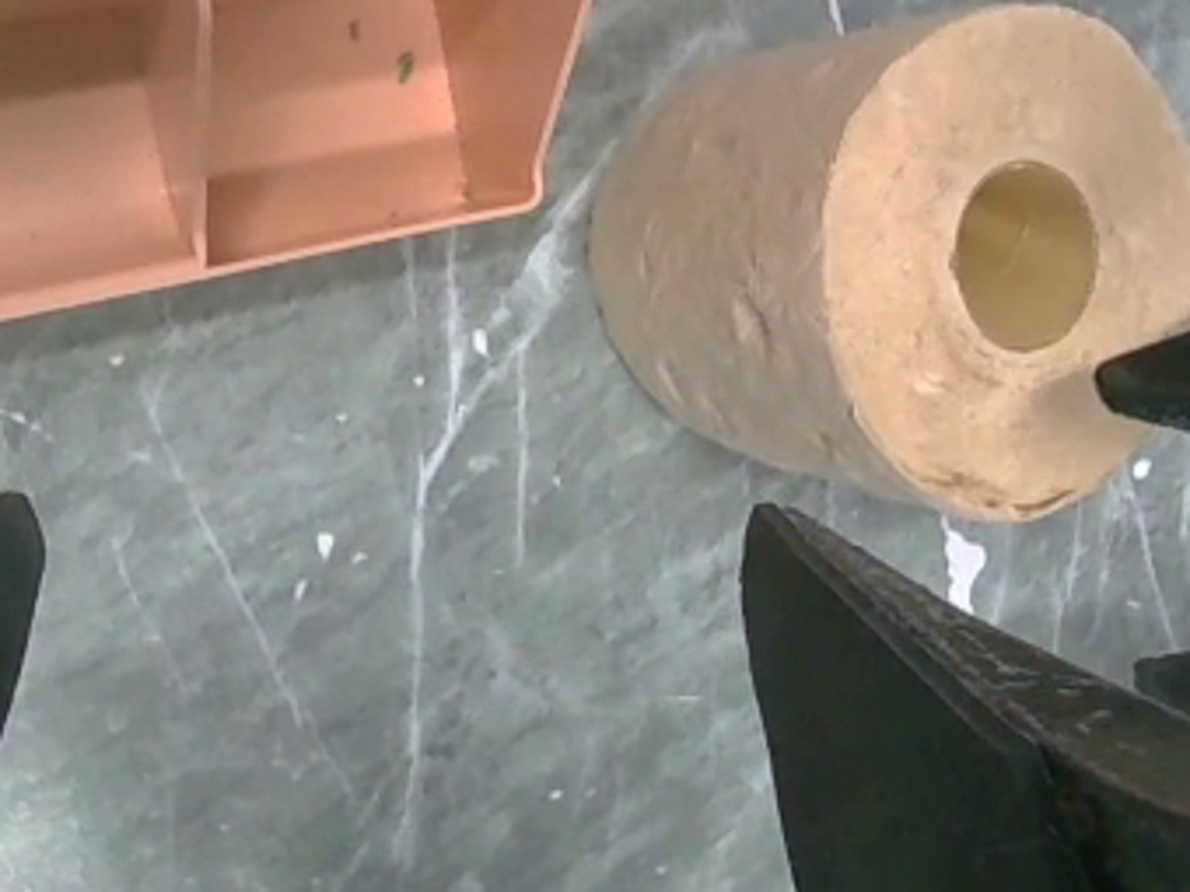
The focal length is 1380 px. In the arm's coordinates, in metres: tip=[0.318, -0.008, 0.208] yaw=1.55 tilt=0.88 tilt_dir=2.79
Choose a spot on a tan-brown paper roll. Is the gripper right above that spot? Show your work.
Tan-brown paper roll: at (880, 243)
Where the gripper would land: (152, 411)
Offset right in the image: about 0.132 m
Offset up in the image: about 0.040 m
Image right, in the arm's axes = (cos(yaw), sin(yaw)) = (cos(1.55), sin(1.55)) = (0.021, 1.000)
Image up, in the arm's axes = (-sin(yaw), cos(yaw)) = (-1.000, 0.021)
Move = offset right * image right + offset up * image up = 0.132 * (0.021, 1.000) + 0.040 * (-1.000, 0.021) = (-0.037, 0.133) m
New position = tip + move = (0.318, -0.008) + (-0.037, 0.133) = (0.281, 0.125) m
Length of the move = sqrt((-0.037)^2 + 0.133^2) = 0.138 m
Lined up (within 0.02 m)? 0.138 >= 0.02, so no
